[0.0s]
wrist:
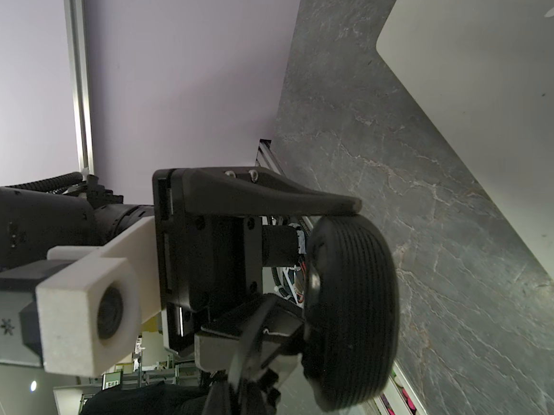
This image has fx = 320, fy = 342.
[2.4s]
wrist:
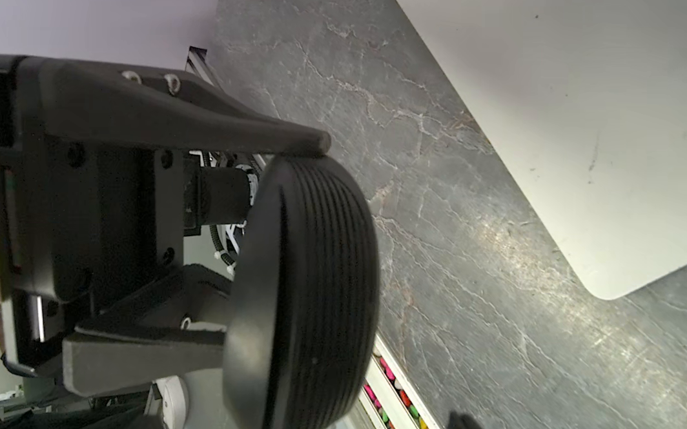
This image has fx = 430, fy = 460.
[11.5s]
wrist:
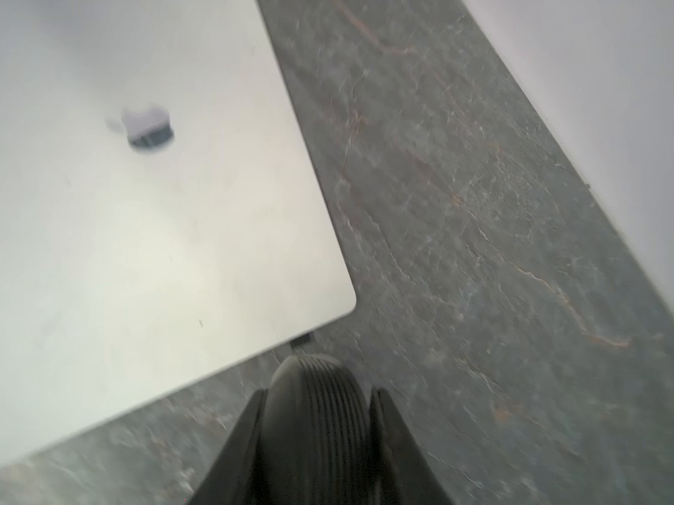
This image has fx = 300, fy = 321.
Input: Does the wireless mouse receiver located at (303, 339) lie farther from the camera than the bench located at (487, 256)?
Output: No
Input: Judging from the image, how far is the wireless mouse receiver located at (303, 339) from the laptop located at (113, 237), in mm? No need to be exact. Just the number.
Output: 134
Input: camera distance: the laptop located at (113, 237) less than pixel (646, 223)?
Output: Yes
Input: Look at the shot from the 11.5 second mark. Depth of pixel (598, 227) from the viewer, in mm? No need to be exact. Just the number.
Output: 411
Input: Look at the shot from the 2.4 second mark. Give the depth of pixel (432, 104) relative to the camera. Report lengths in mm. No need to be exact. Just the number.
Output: 301
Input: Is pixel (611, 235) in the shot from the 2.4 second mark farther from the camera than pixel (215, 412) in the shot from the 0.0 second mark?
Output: Yes
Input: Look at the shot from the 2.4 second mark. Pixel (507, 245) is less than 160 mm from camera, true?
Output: No
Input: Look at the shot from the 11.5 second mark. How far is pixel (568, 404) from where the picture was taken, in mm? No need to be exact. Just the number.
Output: 319
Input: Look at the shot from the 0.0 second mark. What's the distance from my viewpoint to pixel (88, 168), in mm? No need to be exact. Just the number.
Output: 644
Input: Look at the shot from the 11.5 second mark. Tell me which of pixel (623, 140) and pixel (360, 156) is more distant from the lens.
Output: pixel (623, 140)
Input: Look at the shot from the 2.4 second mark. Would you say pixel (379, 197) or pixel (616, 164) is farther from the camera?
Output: pixel (379, 197)
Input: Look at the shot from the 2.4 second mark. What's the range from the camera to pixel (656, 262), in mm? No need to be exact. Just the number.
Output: 200
